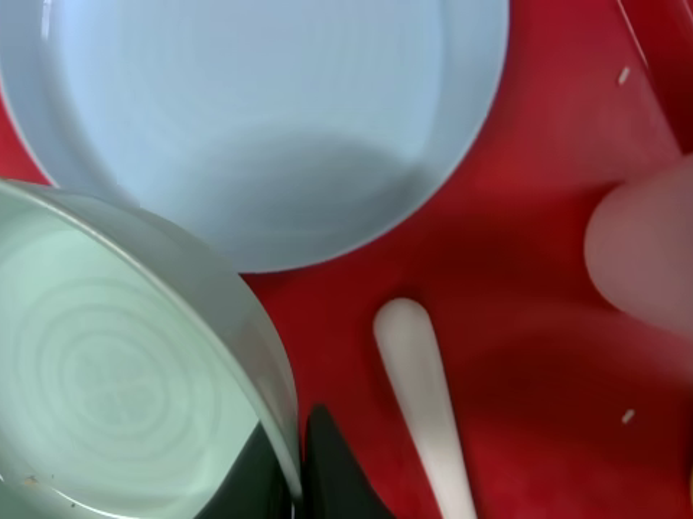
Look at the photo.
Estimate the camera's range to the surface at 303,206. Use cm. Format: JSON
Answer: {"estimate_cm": 18.7}
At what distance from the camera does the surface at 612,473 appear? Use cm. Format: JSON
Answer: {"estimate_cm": 20.0}
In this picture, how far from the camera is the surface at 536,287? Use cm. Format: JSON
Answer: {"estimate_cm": 19.6}
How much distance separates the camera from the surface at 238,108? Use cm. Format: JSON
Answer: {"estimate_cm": 18.3}
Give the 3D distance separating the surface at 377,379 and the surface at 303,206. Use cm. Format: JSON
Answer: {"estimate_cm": 7.6}
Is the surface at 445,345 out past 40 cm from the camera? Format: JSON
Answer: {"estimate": false}
